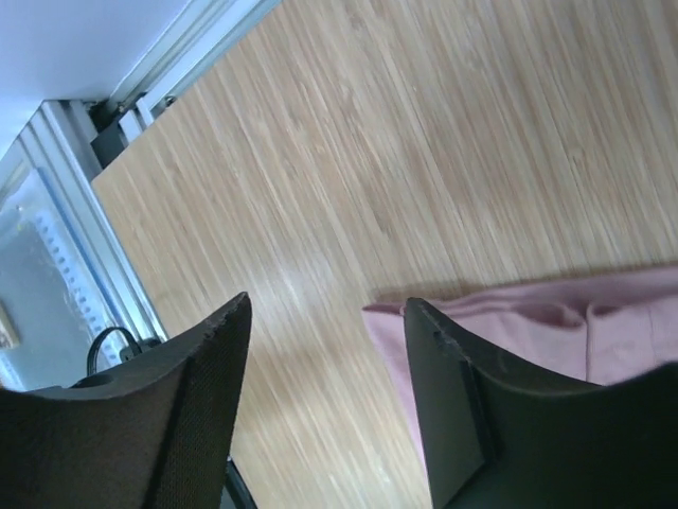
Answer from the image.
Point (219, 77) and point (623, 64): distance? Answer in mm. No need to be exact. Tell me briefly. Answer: Straight-line distance, point (219, 77) to point (623, 64): 191 millimetres.
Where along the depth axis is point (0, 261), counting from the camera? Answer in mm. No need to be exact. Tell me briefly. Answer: The camera depth at point (0, 261) is 511 millimetres.
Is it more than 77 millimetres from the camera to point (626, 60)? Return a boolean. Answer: True
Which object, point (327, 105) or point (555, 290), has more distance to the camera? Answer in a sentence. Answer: In terms of distance to the camera, between point (327, 105) and point (555, 290) the larger belongs to point (327, 105).
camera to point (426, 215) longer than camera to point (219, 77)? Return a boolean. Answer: False
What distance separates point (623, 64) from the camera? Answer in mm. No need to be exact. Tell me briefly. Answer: The depth of point (623, 64) is 137 millimetres.
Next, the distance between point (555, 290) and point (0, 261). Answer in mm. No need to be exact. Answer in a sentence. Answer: The real-world distance between point (555, 290) and point (0, 261) is approximately 614 millimetres.
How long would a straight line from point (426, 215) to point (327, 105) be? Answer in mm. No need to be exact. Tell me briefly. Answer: From point (426, 215) to point (327, 105) it is 72 millimetres.
